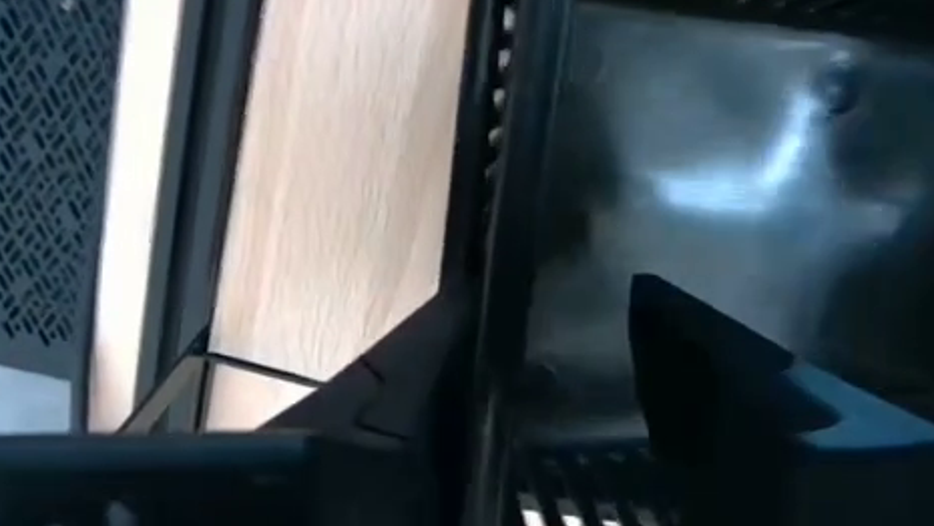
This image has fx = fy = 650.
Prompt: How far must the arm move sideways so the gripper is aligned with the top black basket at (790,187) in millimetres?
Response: Right by 61mm.

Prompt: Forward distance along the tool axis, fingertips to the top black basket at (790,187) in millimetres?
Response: 50mm.

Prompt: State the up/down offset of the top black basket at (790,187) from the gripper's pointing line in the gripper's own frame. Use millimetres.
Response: Up by 4mm.

